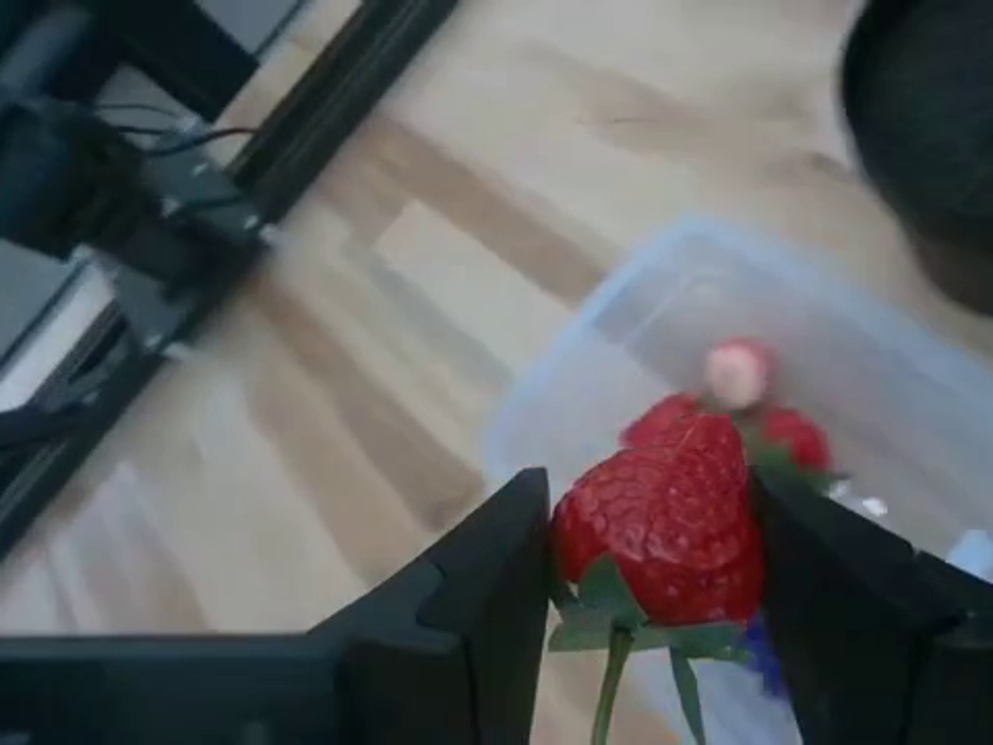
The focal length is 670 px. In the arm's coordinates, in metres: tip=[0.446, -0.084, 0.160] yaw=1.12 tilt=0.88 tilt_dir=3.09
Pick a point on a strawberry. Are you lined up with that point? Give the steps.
Strawberry: pixel (658, 516)
Spot straight below the gripper: (648, 490)
Offset right in the image ~ 0.006 m
Offset up in the image ~ -0.008 m
Image right, in the arm's axes = (cos(yaw), sin(yaw)) = (cos(1.12), sin(1.12)) = (0.436, 0.900)
Image up, in the arm's axes = (-sin(yaw), cos(yaw)) = (-0.900, 0.436)
Move = offset right * image right + offset up * image up = 0.006 * (0.436, 0.900) + (-0.008) * (-0.900, 0.436) = (0.010, 0.002) m
Target = tip + move = (0.446, -0.084) + (0.010, 0.002) = (0.456, -0.082) m
Distance to move = sqrt(0.010**2 + 0.002**2) = 0.010 m
Lined up (within 0.02 m)? 0.010 < 0.02, so yes
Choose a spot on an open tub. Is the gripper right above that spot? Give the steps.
Open tub: pixel (934, 460)
Spot straight below the gripper: (648, 490)
Offset right in the image ~ 0.052 m
Offset up in the image ~ 0.048 m
Image right, in the arm's axes = (cos(yaw), sin(yaw)) = (cos(1.12), sin(1.12)) = (0.436, 0.900)
Image up, in the arm's axes = (-sin(yaw), cos(yaw)) = (-0.900, 0.436)
Move = offset right * image right + offset up * image up = 0.052 * (0.436, 0.900) + 0.048 * (-0.900, 0.436) = (-0.021, 0.068) m
Target = tip + move = (0.446, -0.084) + (-0.021, 0.068) = (0.425, -0.016) m
Distance to move = sqrt((-0.021)**2 + 0.068**2) = 0.071 m
Lined up (within 0.02 m)? 0.071 >= 0.02, so no
